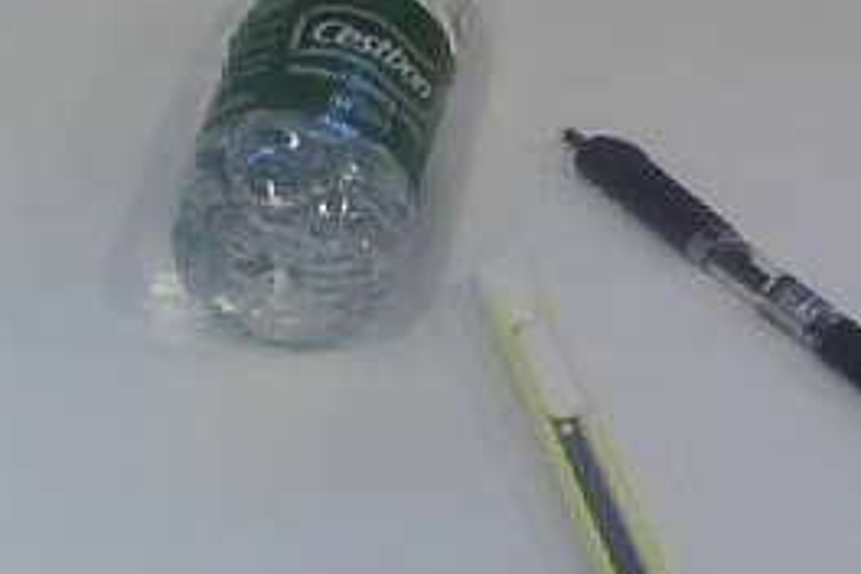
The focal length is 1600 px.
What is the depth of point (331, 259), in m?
0.393
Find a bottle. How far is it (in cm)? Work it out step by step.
Location: (301, 203)
Endpoints: (229, 51), (441, 104)
Apparent size = √((441 − 229)² + (104 − 51)²) = 219 px
Real size ≈ 5.7 cm
Distance = focal length × real size / apparent size = 1600 × 5.7 / 219 = 41.6 cm
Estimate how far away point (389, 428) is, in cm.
40.2
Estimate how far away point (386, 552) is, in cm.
38.1
